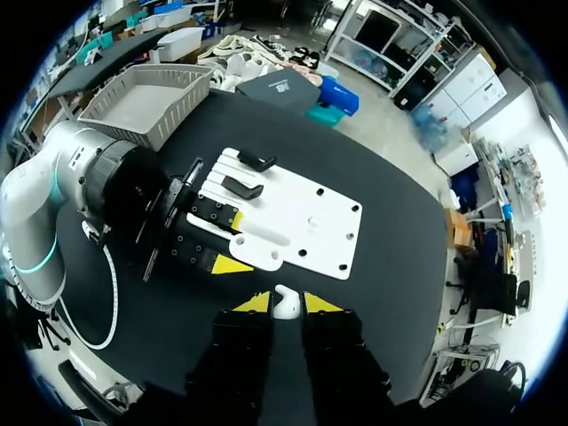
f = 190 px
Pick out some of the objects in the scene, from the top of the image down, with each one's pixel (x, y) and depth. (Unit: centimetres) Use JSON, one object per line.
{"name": "white shoe", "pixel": [229, 84], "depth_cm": 64.1}
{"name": "blue box", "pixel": [334, 93], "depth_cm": 102.9}
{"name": "white board with holes", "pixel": [297, 220], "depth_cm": 32.4}

